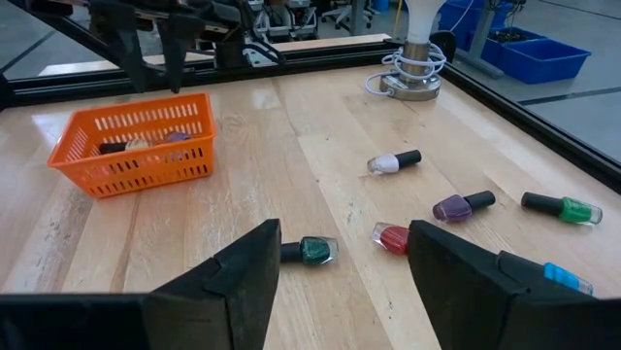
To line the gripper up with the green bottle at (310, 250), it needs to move 1.2 cm to the left.
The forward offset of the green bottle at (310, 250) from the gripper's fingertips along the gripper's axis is 12.4 cm.
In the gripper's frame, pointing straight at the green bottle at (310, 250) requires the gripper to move down.
